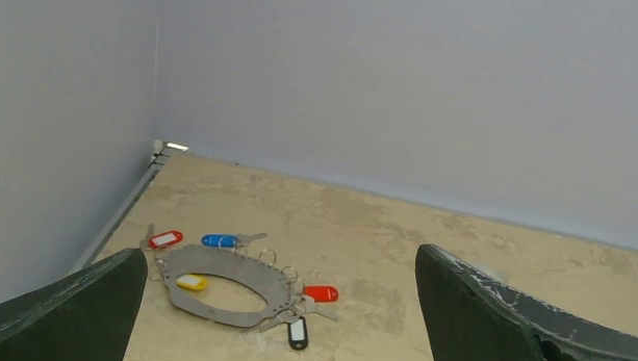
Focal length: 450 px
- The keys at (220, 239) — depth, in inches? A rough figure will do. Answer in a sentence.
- Along the camera's viewing axis, the keys at (220, 239) is 24 in out.
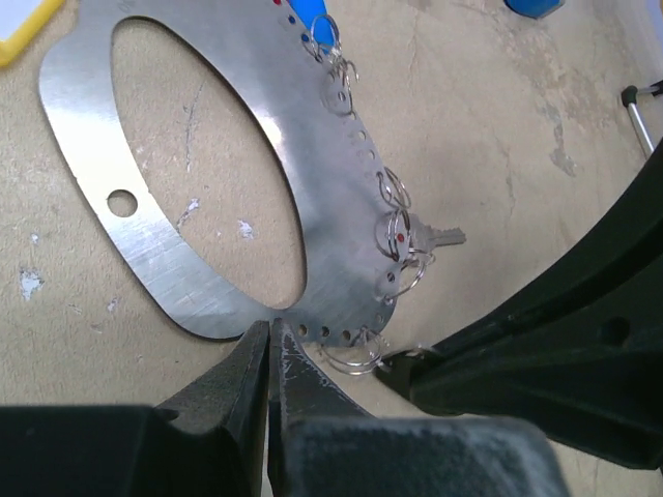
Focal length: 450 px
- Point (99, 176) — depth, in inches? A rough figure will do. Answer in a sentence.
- Along the camera's viewing axis, point (99, 176) is 5 in out.
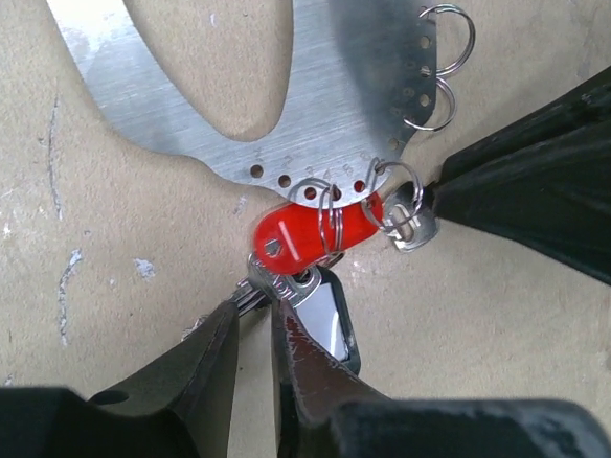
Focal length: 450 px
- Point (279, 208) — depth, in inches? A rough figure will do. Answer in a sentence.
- Along the camera's viewing axis, point (279, 208) is 6 in out.
